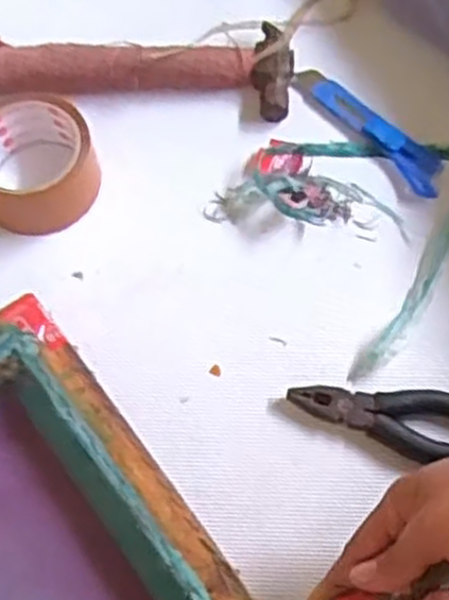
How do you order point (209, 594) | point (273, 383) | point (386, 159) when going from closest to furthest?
1. point (209, 594)
2. point (273, 383)
3. point (386, 159)

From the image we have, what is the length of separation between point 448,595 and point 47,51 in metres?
0.487

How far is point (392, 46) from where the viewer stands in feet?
2.306

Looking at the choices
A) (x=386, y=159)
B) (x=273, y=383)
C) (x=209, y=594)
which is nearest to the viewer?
(x=209, y=594)

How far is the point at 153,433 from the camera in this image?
1.862 ft

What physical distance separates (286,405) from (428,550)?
0.161 m

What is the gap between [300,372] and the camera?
0.585 metres

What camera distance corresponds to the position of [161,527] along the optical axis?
50.9 cm

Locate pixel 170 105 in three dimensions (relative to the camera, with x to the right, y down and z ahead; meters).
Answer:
(-0.044, -0.155, 0.676)

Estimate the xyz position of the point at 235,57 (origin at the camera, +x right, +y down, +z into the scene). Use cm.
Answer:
(0.8, -19.0, 66.6)

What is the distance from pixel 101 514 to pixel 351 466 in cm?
16.9

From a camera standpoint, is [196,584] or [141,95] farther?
[141,95]

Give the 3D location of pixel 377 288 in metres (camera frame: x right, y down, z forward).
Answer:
(0.110, -0.008, 0.604)

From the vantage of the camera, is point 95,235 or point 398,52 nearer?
point 95,235

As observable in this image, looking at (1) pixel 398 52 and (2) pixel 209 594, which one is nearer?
(2) pixel 209 594

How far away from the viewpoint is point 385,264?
2.006 ft

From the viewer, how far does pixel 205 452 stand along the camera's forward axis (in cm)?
56.1

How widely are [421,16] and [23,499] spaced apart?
463 millimetres

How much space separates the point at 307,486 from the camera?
1.803 feet

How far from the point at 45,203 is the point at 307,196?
0.631 feet

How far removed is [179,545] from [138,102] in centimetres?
35.5

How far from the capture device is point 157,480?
52.2 centimetres

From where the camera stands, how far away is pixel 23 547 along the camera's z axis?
533mm
